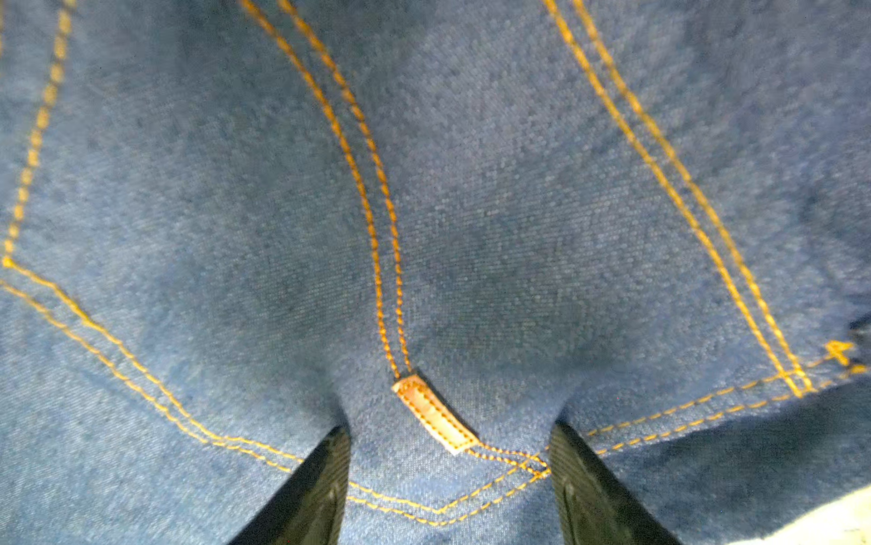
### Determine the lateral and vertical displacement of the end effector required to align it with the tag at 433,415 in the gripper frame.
Aligning the claw with the tag at 433,415 in the tool frame takes 0.3 cm to the left and 1.1 cm up.

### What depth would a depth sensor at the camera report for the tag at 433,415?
The z-distance from the camera to the tag at 433,415 is 9.2 cm.

